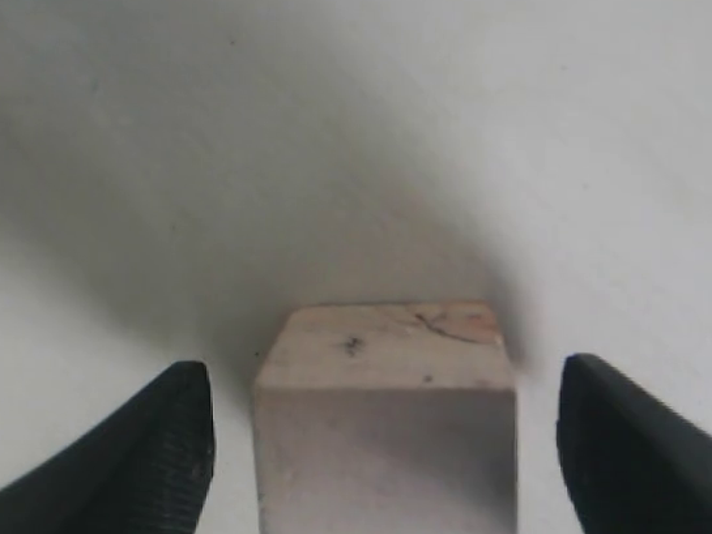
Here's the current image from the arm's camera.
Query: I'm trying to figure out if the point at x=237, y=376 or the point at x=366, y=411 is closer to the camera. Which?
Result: The point at x=366, y=411, it seems.
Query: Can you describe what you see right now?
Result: A pale wooden block with dark marks on its top sits on a light surface between two dark gripper fingers.
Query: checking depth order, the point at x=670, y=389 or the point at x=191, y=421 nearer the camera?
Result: The point at x=191, y=421 is nearer the lens.
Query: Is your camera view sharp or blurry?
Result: Somewhat blurry
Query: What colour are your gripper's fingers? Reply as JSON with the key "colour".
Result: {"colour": "black"}
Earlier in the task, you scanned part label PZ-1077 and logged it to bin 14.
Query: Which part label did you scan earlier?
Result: PZ-1077
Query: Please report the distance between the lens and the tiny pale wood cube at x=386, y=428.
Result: It's roughly 10.0 centimeters from the lens.
